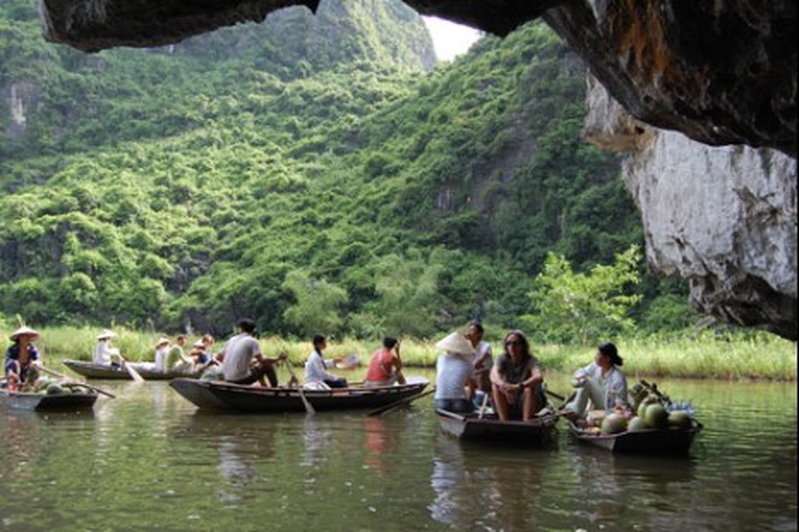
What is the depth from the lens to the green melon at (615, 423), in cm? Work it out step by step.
Edges: (601, 423), (627, 423)
Physical size parallel to the image plane ≈ 27.5 cm
Apparent size = 627 − 601 = 26 px
Focal length ≈ 900 px
Distance = focal length × physical size / apparent size = 900 × 27.5 / 26 = 951.9 cm
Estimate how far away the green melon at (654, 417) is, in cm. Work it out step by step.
Edges: (643, 416), (668, 416)
Physical size parallel to the image plane ≈ 26.6 cm
Apparent size = 668 − 643 = 25 px
Distance = focal length × physical size / apparent size = 900 × 26.6 / 25 = 957.6 cm
